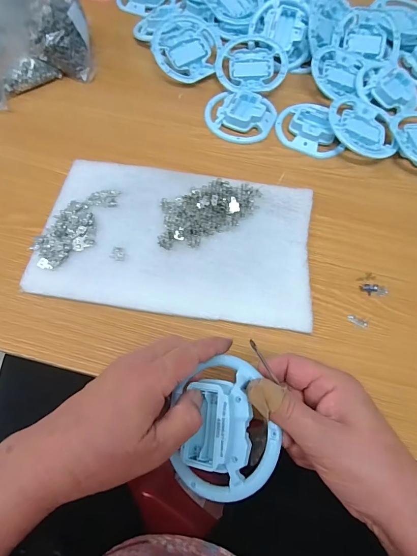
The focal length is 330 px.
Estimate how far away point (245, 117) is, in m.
0.458
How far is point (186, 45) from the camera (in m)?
0.496
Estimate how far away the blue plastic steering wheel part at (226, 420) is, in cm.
25.2
